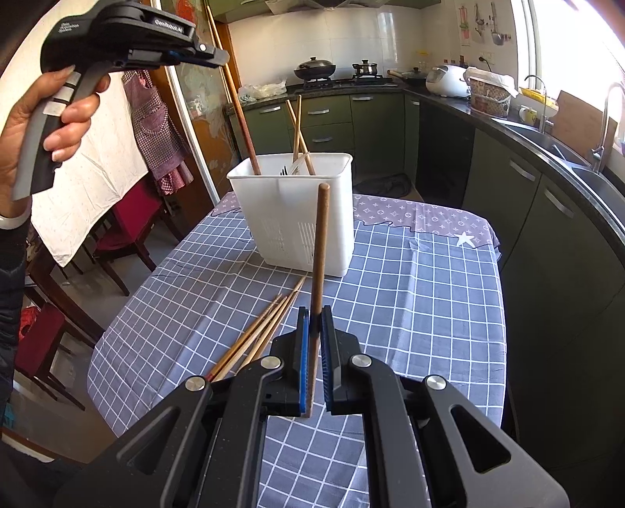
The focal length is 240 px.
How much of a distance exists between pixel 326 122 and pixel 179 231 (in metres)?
1.33

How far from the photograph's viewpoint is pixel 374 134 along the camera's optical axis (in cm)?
157.9

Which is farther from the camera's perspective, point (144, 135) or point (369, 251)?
point (144, 135)

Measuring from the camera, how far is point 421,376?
219mm

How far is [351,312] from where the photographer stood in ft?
0.96

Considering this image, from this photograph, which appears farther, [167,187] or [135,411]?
[167,187]

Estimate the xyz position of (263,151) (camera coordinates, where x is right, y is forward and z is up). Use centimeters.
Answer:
(-36.0, 168.8, 81.5)

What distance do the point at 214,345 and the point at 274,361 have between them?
0.808 feet

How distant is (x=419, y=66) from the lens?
142.8cm

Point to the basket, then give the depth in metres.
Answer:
(300, 219), 0.273 metres

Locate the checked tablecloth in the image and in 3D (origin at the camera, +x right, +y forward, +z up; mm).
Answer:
(410, 304), at (126, 283, -60)

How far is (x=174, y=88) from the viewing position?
824mm

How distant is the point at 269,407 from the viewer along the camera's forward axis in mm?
66

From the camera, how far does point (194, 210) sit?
4.651 feet

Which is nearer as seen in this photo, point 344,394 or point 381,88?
point 344,394

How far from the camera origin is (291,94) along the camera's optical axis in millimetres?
1411

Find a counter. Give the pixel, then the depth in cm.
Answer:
[500, 133], 55.2 cm

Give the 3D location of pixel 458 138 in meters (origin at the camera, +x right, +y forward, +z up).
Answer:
(0.681, 0.853, 0.549)

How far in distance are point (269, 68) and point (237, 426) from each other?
7.551ft

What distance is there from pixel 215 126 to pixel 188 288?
4.574 feet
